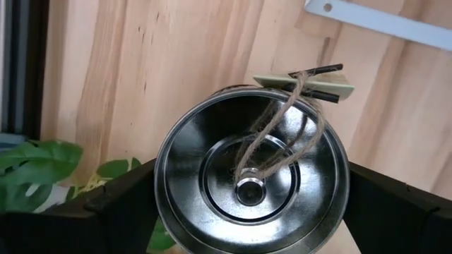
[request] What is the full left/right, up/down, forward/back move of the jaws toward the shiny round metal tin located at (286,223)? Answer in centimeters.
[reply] right by 1.3 cm, down by 1.2 cm, back by 2.3 cm
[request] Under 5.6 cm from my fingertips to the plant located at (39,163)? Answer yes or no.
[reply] no
